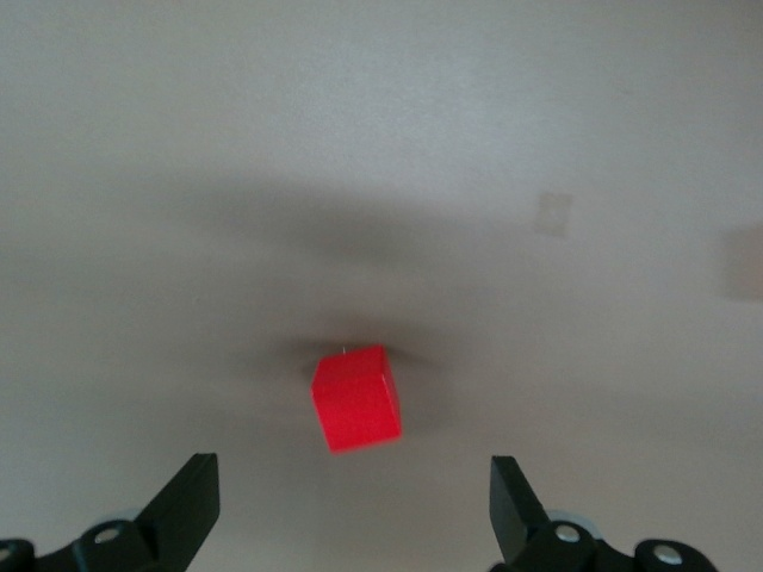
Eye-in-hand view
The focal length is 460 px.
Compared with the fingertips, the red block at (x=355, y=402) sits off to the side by 0.008 metres to the left.
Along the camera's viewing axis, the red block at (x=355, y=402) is 0.290 metres out.
